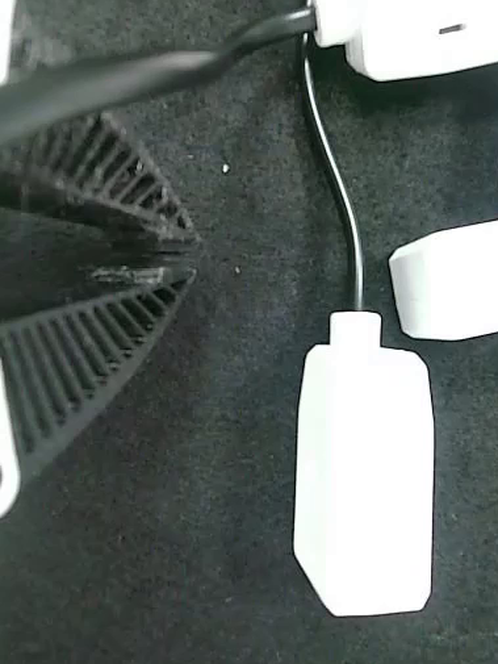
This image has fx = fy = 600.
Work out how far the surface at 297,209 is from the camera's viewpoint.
141 millimetres

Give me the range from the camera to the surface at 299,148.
140 millimetres

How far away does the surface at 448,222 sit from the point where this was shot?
141 millimetres

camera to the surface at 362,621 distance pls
146 millimetres

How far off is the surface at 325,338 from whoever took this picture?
141 millimetres

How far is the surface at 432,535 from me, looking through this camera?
146 millimetres

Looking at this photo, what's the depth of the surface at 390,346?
142 millimetres

